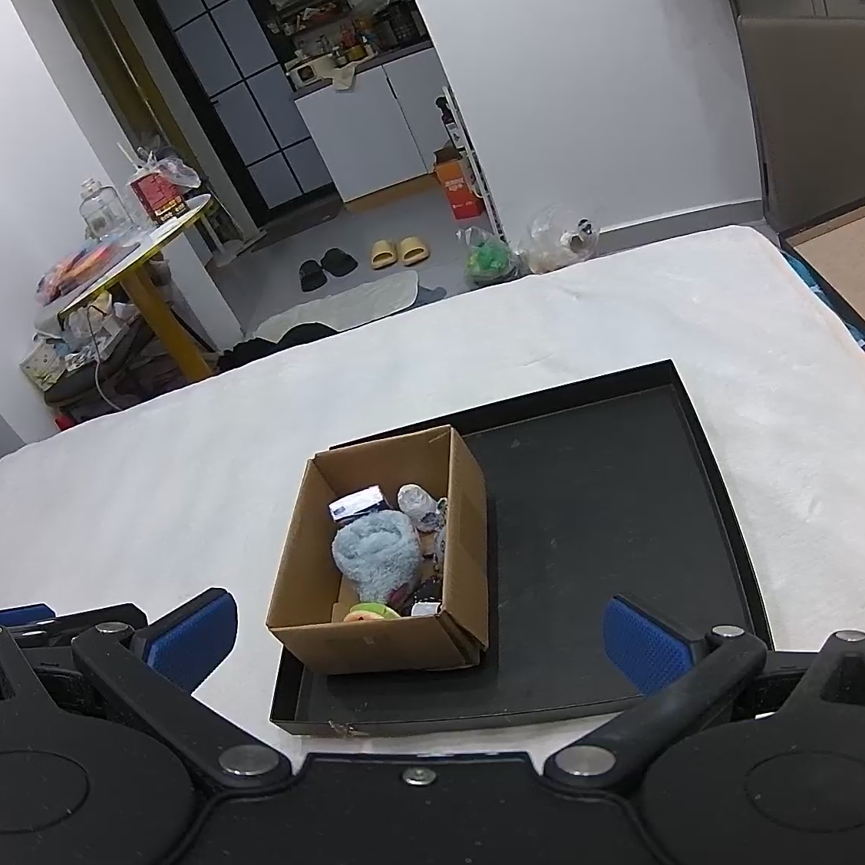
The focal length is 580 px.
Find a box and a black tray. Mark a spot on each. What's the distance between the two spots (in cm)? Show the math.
Box: at (311, 600), depth ≈ 49.9 cm
Black tray: at (609, 500), depth ≈ 51.5 cm
Offset across the image ≈ 28.9 cm
Depth offset = 51.5 - 49.9 = 1.6 cm
Total distance = √(offset across the image² + depth offset²) = √(28.9² + 1.6²) = 28.9 cm
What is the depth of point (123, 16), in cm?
237.3
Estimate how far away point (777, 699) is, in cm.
7.6
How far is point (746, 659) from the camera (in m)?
0.076
